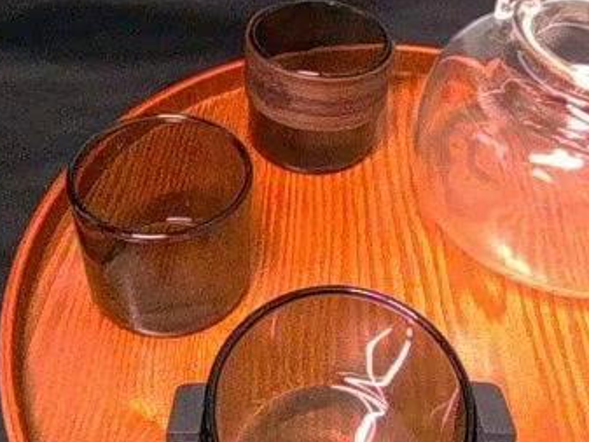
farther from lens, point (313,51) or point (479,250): point (313,51)
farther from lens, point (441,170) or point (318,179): point (318,179)
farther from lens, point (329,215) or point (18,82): point (18,82)
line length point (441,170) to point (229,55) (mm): 185
